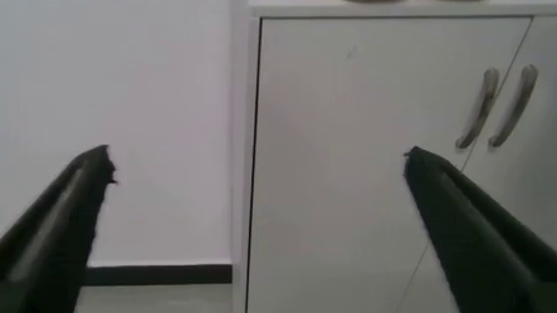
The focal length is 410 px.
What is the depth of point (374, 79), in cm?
35.4
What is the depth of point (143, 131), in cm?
66.0
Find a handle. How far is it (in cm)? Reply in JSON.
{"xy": [528, 76], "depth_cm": 35.7}
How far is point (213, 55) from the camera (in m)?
0.591
